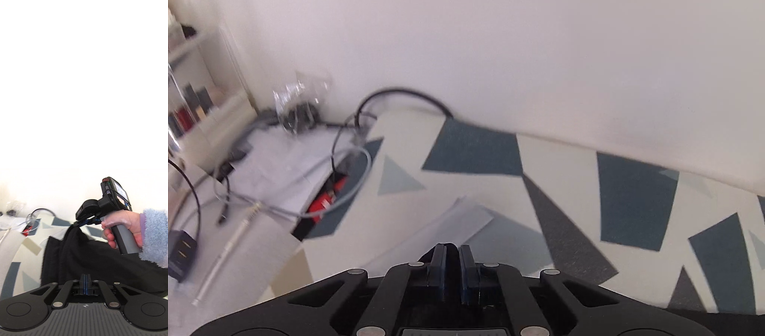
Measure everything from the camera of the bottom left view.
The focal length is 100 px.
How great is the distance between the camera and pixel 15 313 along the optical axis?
0.04m

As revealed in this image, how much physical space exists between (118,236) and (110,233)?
0.070ft

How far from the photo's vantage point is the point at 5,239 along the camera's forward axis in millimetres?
228

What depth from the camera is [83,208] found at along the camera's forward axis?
168 millimetres

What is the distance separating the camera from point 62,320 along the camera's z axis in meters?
0.04

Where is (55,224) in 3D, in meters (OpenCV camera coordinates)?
(-0.138, -0.136, 0.449)

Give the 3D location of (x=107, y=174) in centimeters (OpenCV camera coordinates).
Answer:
(12.5, -41.4, 38.0)

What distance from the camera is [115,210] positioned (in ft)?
0.53

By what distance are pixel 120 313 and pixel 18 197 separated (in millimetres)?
585

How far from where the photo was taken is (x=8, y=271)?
0.551 ft

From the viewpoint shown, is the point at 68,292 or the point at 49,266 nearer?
the point at 68,292

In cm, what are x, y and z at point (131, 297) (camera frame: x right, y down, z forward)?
(3.7, 3.6, 6.2)

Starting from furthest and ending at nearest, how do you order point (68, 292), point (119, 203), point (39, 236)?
point (39, 236), point (119, 203), point (68, 292)

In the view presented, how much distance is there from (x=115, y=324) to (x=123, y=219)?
159mm

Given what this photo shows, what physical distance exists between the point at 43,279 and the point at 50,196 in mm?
412

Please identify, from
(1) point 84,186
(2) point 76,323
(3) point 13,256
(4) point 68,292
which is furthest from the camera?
(1) point 84,186

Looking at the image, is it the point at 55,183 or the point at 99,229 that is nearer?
the point at 55,183

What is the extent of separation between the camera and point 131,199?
498mm

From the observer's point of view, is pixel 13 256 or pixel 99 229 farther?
pixel 99 229

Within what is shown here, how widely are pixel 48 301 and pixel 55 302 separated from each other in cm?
1.1

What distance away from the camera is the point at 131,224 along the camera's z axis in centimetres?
15.4

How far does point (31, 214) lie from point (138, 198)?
26.04 inches

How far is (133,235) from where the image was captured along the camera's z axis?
0.17m
